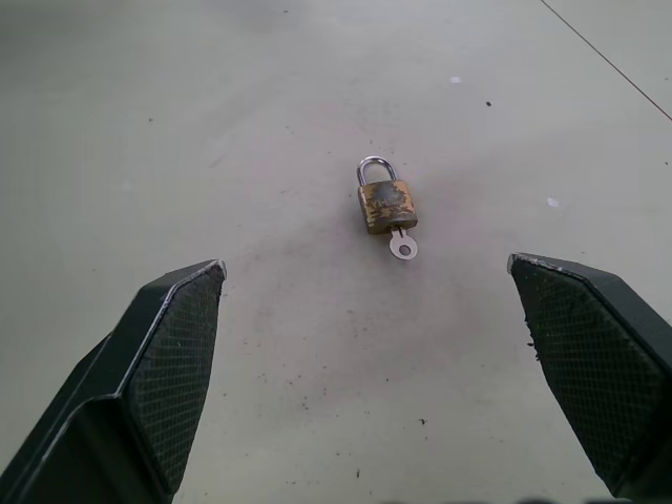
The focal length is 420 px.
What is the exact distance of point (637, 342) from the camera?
62 millimetres

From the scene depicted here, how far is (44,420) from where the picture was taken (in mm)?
54

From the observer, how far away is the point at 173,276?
82 millimetres

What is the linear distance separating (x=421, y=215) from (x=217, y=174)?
0.108 m

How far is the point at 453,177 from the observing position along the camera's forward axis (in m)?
0.216

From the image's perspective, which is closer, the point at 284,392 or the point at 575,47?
the point at 284,392

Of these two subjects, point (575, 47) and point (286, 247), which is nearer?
point (286, 247)

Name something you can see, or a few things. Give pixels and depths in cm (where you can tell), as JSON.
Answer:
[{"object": "pale table", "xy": [209, 125]}, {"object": "padlock", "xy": [386, 203], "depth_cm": 19.6}, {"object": "key", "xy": [403, 243], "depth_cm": 19.5}]

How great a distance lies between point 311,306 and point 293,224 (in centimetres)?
4.4

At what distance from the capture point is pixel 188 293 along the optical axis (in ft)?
0.261

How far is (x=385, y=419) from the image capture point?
6.01 inches

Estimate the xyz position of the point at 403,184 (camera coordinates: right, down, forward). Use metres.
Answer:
(0.035, -0.033, 0.201)

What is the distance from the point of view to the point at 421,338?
0.170 m

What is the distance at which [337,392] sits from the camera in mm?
161

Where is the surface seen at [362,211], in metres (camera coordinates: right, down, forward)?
(0.016, -0.020, 0.206)

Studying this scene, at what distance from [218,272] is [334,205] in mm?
115

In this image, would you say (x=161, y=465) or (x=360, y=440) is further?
(x=360, y=440)

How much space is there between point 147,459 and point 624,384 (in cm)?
7.4
